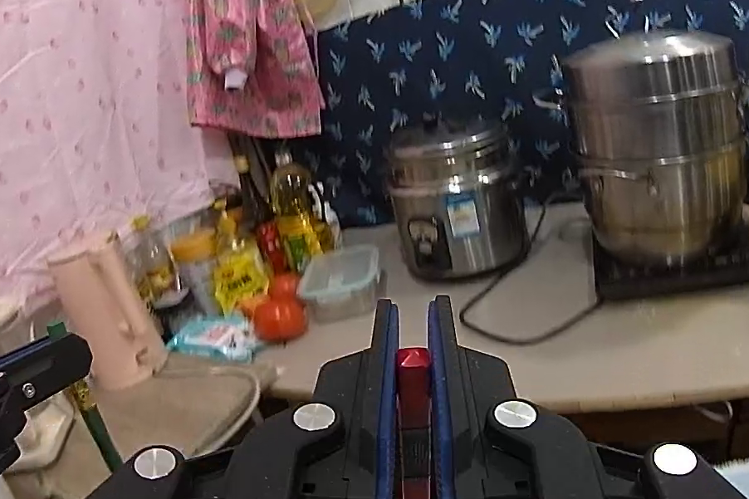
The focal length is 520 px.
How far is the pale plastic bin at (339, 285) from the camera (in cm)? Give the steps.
True size: about 15.0 cm
Edge pixels: (298, 294), (381, 274)
Size in the image = sqrt((381 - 298)^2 + (294 - 274)^2) = 85 px
Depth = focal length * true size / size in the image = 520 * 15.0 / 85 = 91.8 cm
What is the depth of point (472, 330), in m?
0.757
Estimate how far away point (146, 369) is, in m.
0.740
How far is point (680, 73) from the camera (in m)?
0.585
